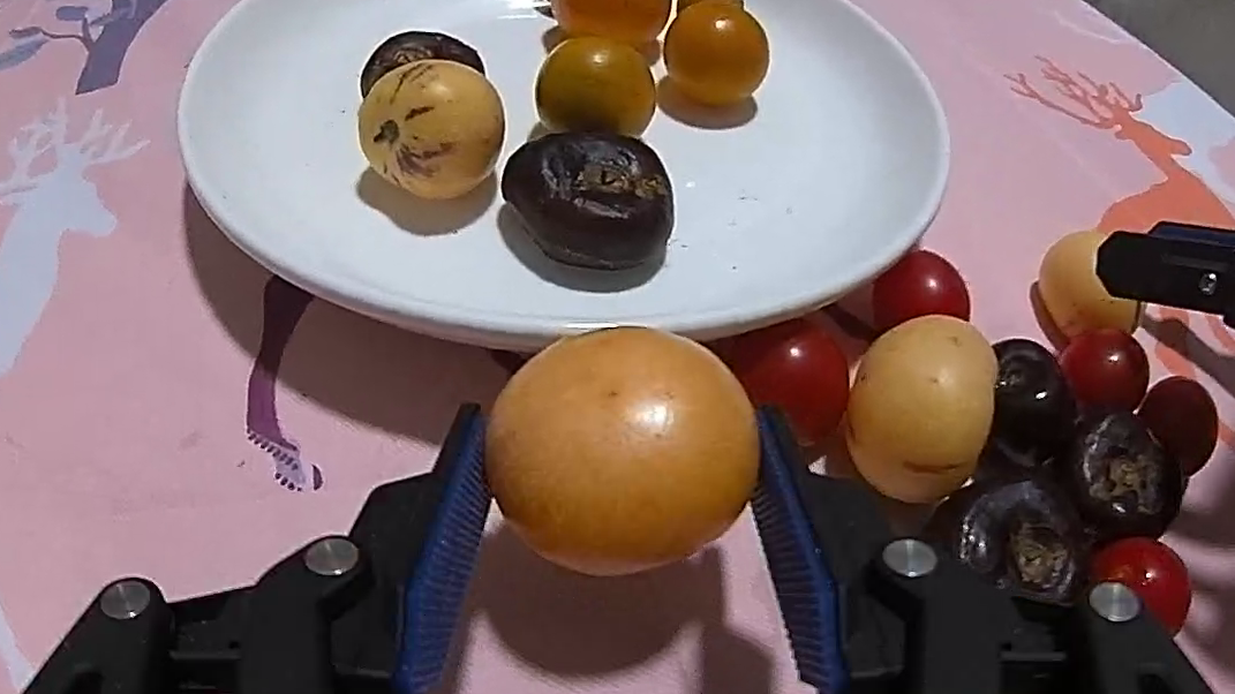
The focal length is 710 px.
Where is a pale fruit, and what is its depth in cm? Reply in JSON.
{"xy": [919, 407], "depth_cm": 13.5}
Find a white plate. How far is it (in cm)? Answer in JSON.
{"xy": [791, 204], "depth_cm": 21.9}
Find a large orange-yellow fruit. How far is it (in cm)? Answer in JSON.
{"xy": [625, 434], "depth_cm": 10.1}
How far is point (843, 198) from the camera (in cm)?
21.7
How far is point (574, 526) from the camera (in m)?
0.099
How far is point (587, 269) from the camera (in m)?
0.189
